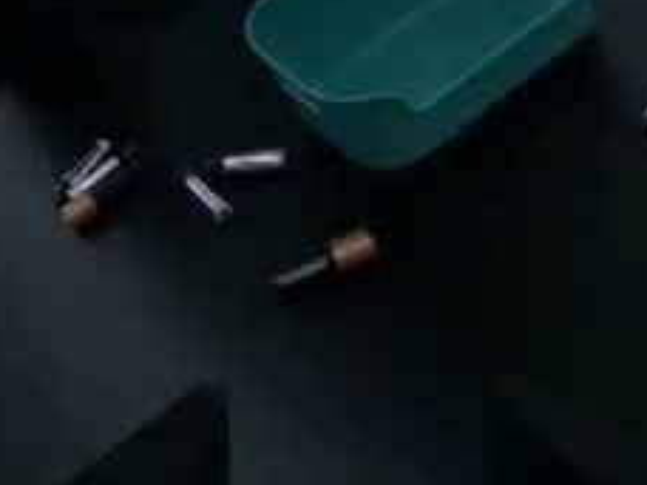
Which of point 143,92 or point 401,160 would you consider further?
point 143,92

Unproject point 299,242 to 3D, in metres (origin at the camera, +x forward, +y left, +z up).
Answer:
(0.424, 0.012, 0.000)

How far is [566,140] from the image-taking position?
41.2 centimetres

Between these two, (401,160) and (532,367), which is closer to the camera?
(532,367)

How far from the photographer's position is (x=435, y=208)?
412 millimetres

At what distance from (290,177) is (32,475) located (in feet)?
0.595

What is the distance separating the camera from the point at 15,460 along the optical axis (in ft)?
1.303

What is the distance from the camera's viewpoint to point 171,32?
56.0 centimetres

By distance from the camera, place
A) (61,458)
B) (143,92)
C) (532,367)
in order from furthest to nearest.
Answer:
(143,92) > (61,458) > (532,367)

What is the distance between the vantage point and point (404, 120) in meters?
0.399

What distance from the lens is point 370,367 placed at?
14.66 inches

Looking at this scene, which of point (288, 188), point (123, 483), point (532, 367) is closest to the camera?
point (123, 483)

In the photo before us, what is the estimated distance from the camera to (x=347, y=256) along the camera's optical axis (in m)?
0.398

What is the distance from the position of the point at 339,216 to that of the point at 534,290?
0.099 metres

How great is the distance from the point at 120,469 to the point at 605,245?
12.61 inches

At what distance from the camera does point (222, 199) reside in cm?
45.6

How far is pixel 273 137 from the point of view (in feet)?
1.552

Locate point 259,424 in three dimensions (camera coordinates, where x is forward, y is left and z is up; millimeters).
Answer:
(371, 26, -73)

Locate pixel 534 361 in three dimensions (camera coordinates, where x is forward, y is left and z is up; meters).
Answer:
(0.352, -0.078, -0.045)

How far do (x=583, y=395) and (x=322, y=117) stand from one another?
0.159 m

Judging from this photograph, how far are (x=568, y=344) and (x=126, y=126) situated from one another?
0.920 feet

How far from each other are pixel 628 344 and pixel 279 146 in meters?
0.200
